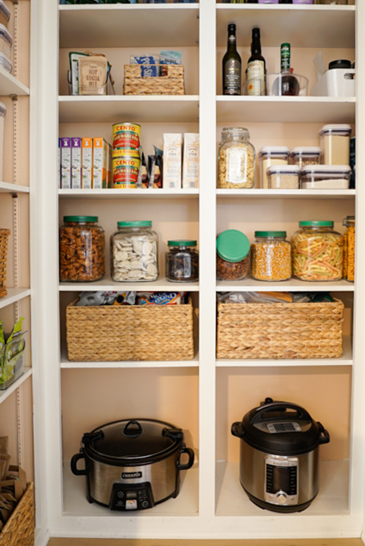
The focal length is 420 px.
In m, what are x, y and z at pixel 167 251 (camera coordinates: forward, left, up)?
(1.69, 0.06, 0.09)

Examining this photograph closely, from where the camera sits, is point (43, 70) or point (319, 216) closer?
point (43, 70)

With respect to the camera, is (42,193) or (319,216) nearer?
(42,193)

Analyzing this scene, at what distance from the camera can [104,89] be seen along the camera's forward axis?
1.48 metres

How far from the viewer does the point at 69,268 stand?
1583 millimetres

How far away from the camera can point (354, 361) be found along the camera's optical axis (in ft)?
5.18

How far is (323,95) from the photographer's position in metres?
1.54

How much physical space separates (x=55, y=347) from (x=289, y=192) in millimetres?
1003

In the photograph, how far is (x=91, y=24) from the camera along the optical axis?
1506 mm

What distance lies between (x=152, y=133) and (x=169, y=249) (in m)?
0.52

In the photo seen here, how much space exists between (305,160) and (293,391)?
3.34ft

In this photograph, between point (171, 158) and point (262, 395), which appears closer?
point (171, 158)

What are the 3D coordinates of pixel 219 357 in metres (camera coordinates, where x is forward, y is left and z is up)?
(1.60, -0.14, -0.30)

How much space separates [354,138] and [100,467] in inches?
60.3

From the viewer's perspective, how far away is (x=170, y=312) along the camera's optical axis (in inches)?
62.4

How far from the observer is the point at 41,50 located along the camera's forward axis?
4.61ft

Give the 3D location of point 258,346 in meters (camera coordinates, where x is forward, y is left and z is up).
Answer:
(1.59, -0.28, -0.26)

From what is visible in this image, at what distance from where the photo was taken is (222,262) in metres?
1.63

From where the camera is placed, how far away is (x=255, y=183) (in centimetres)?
177

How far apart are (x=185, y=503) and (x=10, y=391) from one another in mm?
839

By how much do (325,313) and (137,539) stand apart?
1.06 metres
